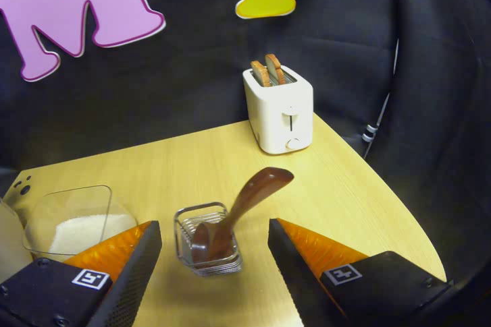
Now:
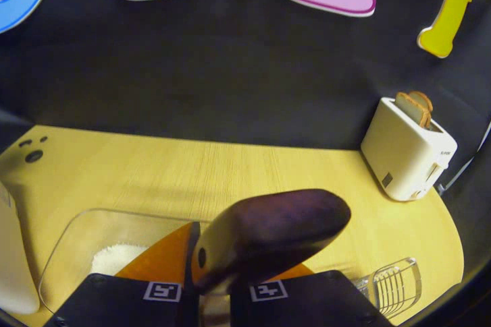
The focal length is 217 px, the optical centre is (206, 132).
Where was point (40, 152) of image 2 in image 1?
[28, 186]
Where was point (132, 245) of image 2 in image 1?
[79, 217]
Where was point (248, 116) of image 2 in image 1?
[138, 123]
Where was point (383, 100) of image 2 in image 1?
[244, 72]
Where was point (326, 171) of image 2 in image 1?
[212, 145]
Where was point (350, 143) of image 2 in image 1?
[239, 115]
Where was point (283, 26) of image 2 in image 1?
[117, 62]
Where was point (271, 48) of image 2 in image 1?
[119, 78]
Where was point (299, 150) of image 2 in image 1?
[192, 135]
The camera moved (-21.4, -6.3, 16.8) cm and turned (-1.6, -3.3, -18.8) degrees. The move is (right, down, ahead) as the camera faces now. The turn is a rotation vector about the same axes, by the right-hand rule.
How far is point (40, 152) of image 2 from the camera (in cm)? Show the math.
Same point in image 1: (28, 186)
Lens distortion: too large to triangulate
Depth ≈ 42.6 cm
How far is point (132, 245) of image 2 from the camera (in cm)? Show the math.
Same point in image 1: (79, 217)
Lens distortion: too large to triangulate
Depth ≈ 23.7 cm
